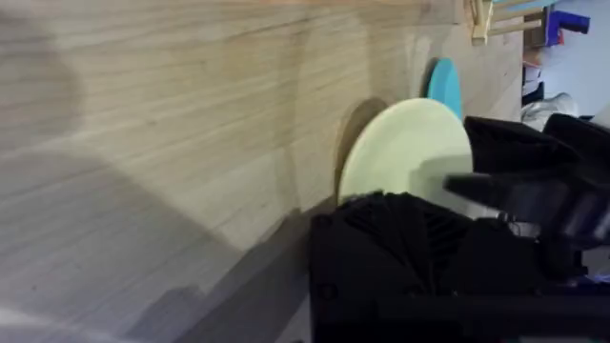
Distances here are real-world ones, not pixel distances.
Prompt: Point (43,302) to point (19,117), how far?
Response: About 4.4 cm apart.

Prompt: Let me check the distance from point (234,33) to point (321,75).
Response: My estimate is 5.8 cm.

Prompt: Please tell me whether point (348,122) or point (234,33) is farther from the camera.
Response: The farther one is point (348,122).

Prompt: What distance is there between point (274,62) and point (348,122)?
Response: About 6.1 cm.

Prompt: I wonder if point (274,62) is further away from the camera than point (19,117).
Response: yes

